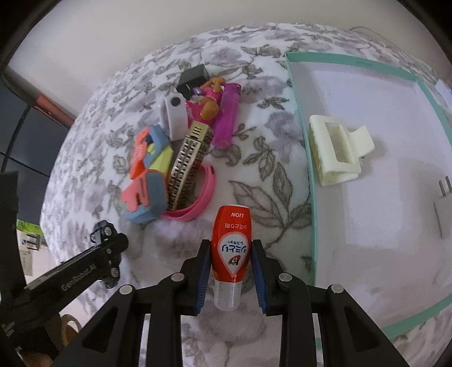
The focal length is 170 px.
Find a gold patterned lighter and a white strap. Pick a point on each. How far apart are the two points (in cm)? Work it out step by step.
Gold patterned lighter: at (189, 166), depth ≈ 14.0 cm
White strap: at (173, 118), depth ≈ 14.9 cm
Difference across the image ≈ 5.4 cm
Depth difference = 14.9 - 14.0 = 0.9 cm
Straight-line distance = sqrt(difference across the image^2 + depth difference^2) = sqrt(5.4^2 + 0.9^2) = 5.5 cm
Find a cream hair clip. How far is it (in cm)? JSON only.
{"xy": [336, 150], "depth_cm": 11.1}
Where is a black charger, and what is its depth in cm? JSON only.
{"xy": [193, 77], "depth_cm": 18.6}
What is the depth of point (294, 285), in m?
0.069
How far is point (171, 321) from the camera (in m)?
0.049
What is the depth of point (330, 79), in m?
0.152
